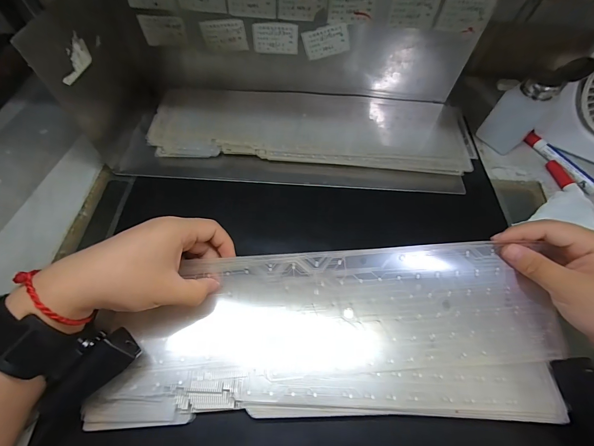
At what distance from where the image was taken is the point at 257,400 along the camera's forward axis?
0.25 m

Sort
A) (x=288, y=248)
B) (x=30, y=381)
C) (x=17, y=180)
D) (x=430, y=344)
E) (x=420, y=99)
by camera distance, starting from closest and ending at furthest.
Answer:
(x=30, y=381) < (x=430, y=344) < (x=288, y=248) < (x=17, y=180) < (x=420, y=99)

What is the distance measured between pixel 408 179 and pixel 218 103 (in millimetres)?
300

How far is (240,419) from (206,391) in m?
0.04

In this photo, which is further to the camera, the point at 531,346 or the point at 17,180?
the point at 17,180

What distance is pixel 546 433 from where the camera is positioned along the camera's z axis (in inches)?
10.29

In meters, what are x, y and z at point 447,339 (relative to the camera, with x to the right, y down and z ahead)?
(0.141, 0.109, 0.282)

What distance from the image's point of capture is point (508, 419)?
10.08 inches

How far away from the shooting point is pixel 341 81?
0.45 m

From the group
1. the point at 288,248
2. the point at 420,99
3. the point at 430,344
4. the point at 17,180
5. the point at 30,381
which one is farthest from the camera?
the point at 420,99

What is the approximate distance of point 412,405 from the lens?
0.843ft

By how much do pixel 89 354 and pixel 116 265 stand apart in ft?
0.24

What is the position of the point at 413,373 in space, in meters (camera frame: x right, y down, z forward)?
(0.104, 0.134, 0.269)

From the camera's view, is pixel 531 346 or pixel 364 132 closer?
pixel 531 346

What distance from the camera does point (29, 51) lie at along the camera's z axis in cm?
27.2

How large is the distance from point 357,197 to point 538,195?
0.814 ft

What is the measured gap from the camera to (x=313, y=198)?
0.39 m

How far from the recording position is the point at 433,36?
396mm

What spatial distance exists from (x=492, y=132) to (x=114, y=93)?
1.799 ft

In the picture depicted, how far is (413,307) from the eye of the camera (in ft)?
0.95

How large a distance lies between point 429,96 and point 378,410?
438 mm

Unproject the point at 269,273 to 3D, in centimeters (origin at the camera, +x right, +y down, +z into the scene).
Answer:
(-2.7, 5.0, 29.7)

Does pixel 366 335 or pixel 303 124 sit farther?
pixel 303 124
